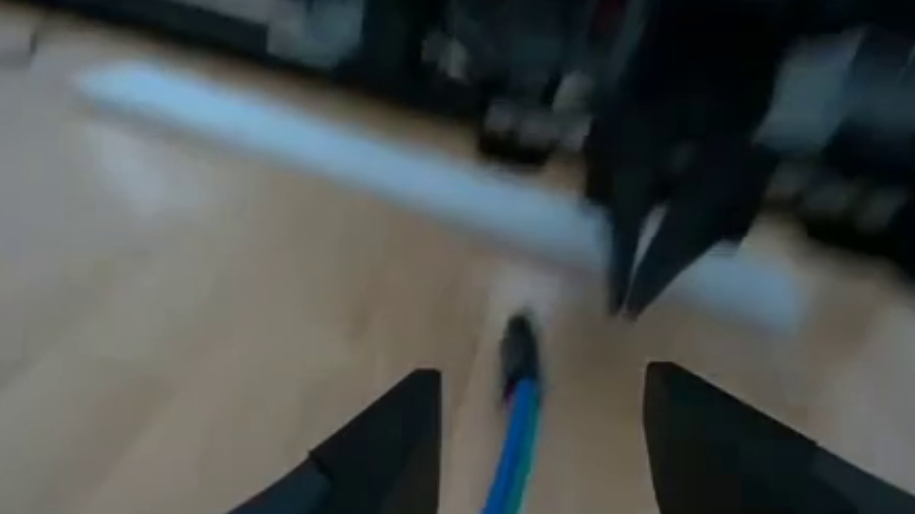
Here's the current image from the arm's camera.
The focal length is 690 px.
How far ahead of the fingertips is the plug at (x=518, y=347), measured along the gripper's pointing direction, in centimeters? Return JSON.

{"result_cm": 14.6}

